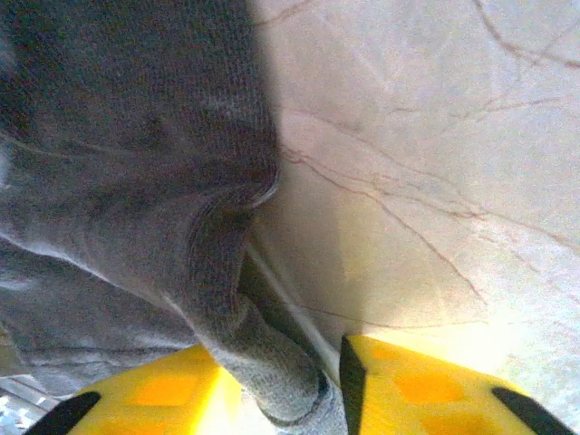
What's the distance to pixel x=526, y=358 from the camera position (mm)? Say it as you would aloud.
sixty-nine millimetres
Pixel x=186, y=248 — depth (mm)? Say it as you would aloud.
sixty-nine millimetres
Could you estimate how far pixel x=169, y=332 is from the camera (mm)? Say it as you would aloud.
one hundred millimetres
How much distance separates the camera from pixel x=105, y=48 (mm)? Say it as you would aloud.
seventy-one millimetres
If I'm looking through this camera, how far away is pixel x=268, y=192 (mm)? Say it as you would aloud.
seventy-one millimetres
